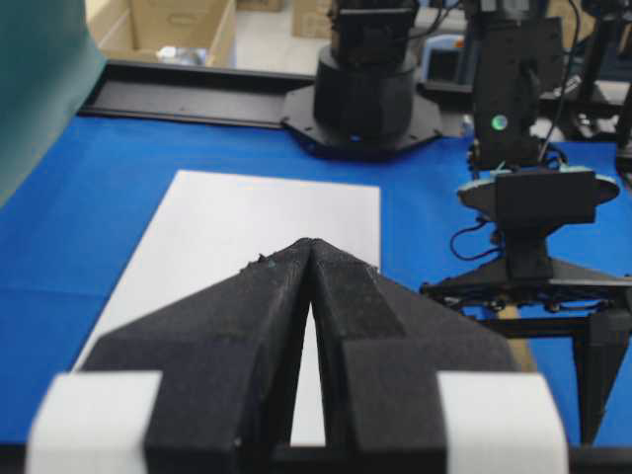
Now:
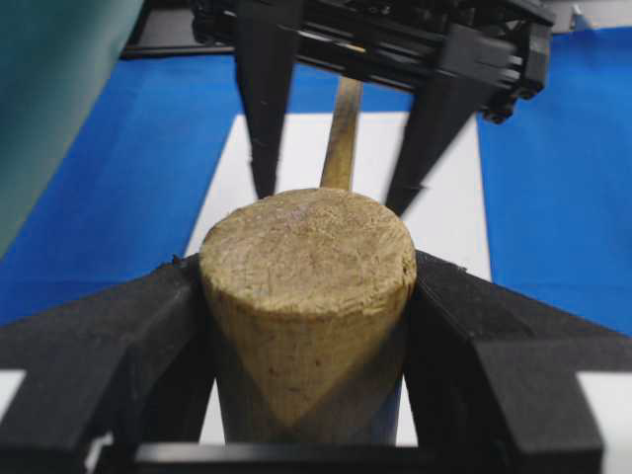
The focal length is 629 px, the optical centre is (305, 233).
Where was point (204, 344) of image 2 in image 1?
on the gripper
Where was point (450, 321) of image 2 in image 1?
on the gripper
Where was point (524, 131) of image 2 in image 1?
[416, 206]
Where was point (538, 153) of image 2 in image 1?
[426, 223]
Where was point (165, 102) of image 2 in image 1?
[114, 154]
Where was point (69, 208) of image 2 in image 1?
[20, 231]
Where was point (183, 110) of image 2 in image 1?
[130, 162]
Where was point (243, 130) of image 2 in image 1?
[183, 183]
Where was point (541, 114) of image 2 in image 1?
[431, 194]
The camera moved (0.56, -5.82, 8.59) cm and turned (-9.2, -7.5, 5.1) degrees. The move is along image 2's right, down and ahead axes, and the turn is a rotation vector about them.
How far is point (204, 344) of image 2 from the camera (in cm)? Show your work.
Match in image 1: it moves with the camera, so can't triangulate
Estimated depth ≈ 13.5 cm
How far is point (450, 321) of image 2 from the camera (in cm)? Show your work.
Match in image 1: it moves with the camera, so can't triangulate
Estimated depth ≈ 10.5 cm
